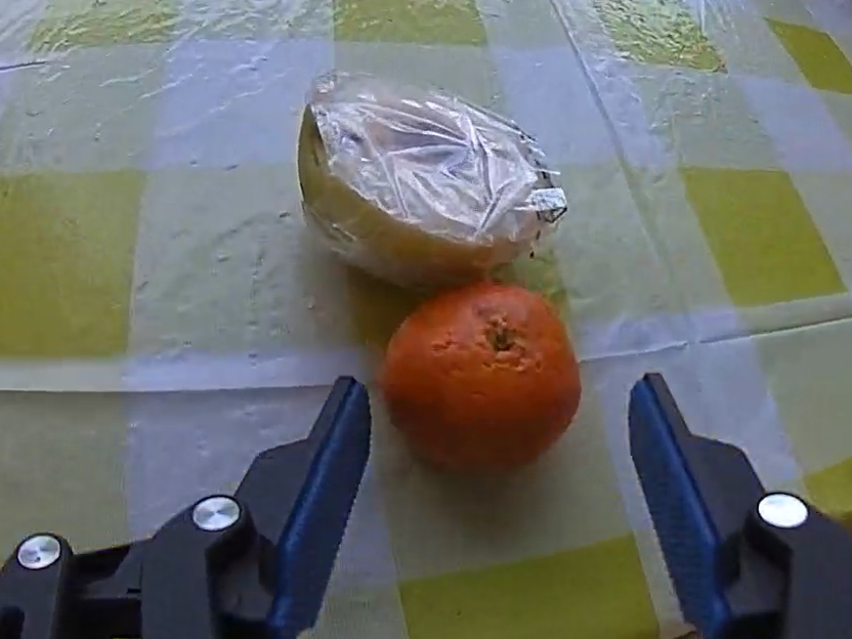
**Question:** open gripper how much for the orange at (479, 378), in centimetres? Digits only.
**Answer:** 3.8

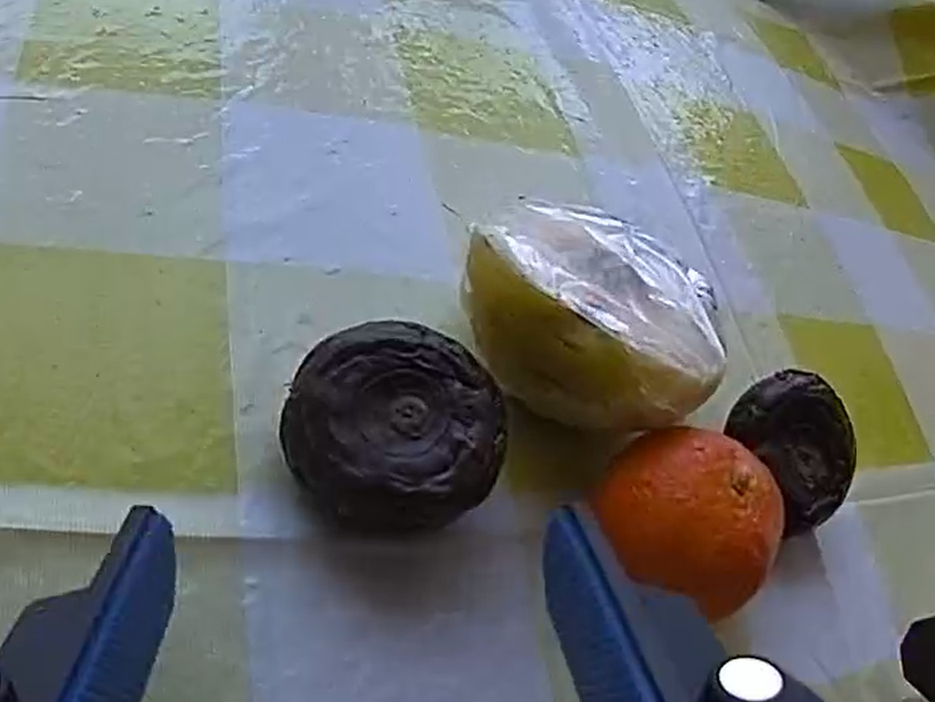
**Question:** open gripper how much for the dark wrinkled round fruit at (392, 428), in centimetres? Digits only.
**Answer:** 4.0

